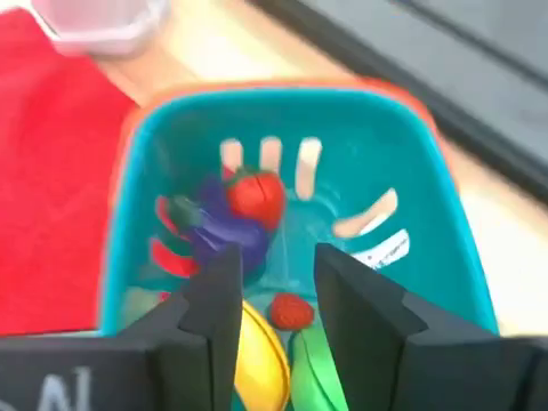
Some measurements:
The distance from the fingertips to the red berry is 12.9 centimetres.
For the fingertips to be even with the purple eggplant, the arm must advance 11.6 centimetres.
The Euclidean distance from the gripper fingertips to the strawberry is 12.7 centimetres.
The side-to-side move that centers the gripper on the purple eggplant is 2.4 centimetres left.
